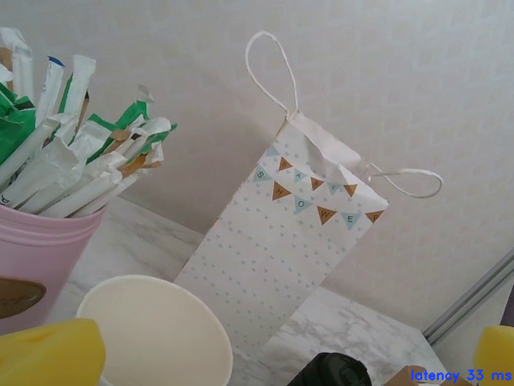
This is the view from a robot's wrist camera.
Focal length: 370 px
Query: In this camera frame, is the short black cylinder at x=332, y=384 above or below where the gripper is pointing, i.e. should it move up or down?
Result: That's a move down.
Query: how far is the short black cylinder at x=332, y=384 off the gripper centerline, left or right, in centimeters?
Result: 4.7 centimeters right to line up with the short black cylinder at x=332, y=384.
